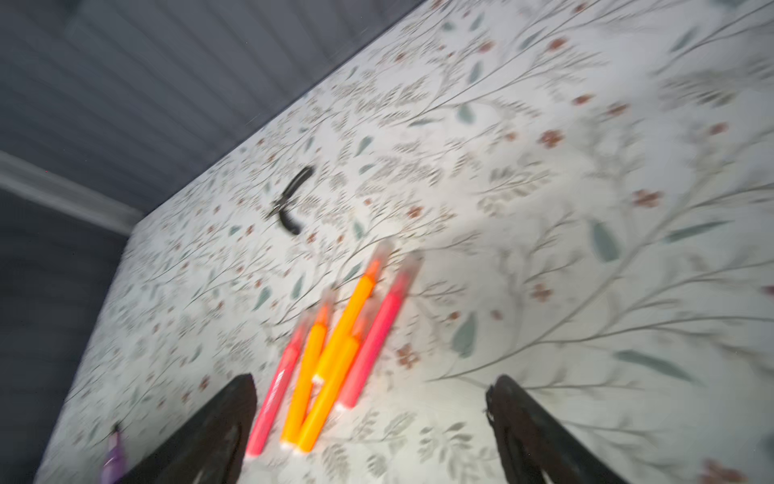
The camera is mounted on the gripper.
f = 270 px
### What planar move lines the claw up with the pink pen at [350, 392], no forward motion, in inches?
left 0.6, down 4.6

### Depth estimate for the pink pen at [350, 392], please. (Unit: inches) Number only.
8.7

